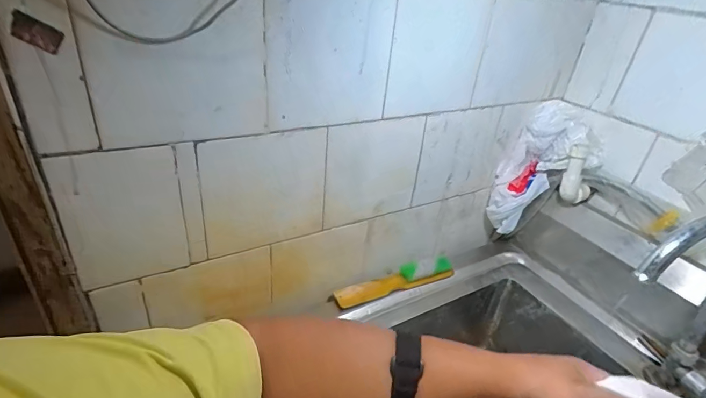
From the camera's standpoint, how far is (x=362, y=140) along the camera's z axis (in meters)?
0.503

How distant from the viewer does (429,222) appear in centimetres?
64.1

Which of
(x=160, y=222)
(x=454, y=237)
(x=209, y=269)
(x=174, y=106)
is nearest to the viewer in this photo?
(x=174, y=106)

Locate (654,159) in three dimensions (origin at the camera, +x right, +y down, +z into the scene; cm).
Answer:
(43.8, -5.7, 56.9)

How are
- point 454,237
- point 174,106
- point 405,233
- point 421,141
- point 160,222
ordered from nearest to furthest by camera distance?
point 174,106, point 160,222, point 421,141, point 405,233, point 454,237

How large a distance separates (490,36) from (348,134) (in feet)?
0.770

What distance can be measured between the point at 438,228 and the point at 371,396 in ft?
1.220

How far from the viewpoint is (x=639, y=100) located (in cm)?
57.7

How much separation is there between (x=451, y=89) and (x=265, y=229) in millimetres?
309

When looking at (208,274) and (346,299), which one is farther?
(346,299)

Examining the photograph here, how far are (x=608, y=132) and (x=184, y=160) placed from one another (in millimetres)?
610

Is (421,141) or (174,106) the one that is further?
(421,141)

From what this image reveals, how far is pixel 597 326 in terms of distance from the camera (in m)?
0.605

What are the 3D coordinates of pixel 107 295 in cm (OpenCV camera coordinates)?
(-26.6, 10.4, 42.3)

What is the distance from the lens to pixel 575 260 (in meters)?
0.665

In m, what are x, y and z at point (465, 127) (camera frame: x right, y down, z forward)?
(0.166, -0.106, 0.580)

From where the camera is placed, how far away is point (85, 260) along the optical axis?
1.302 feet

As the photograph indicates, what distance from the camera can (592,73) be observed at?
619 mm

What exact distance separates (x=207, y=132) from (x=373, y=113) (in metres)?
0.200

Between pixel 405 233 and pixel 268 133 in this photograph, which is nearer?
pixel 268 133

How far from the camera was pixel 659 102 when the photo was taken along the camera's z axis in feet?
1.824

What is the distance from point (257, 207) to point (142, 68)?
0.638ft

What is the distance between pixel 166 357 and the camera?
0.267 m
